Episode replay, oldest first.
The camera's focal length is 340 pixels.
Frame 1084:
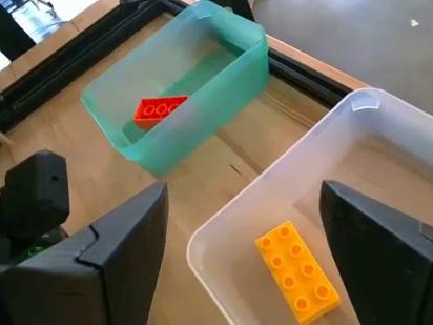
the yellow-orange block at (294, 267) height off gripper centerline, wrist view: down: 115mm
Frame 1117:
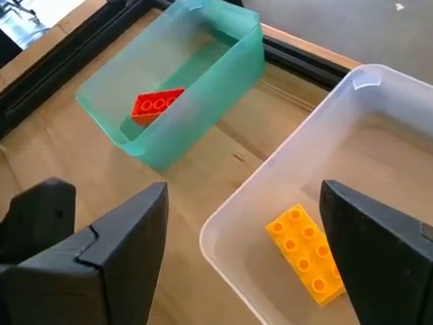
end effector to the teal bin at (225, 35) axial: 332mm
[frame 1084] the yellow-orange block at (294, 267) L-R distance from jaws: right: 45mm
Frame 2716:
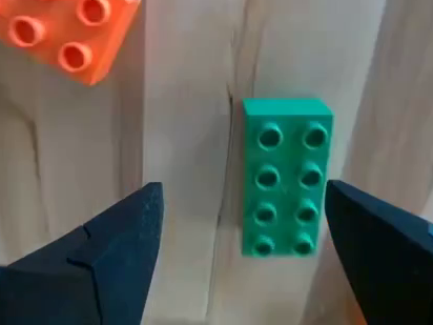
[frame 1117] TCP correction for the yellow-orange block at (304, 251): right: 51mm, down: 104mm
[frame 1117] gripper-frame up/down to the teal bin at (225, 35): up: 24mm
